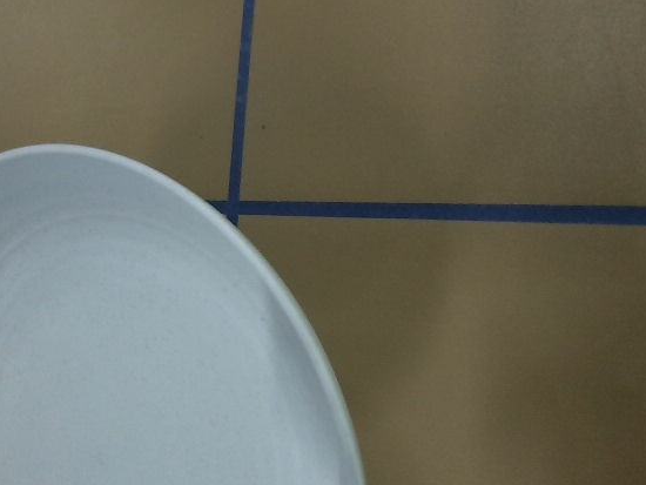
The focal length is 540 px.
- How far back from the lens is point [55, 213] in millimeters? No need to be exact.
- About 188 millimeters.
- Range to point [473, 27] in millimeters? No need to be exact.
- About 321 millimeters.
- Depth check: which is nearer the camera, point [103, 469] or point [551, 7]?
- Point [103, 469].
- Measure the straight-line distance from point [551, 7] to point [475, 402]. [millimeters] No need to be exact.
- About 225 millimeters.
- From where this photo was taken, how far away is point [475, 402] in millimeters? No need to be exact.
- About 307 millimeters.
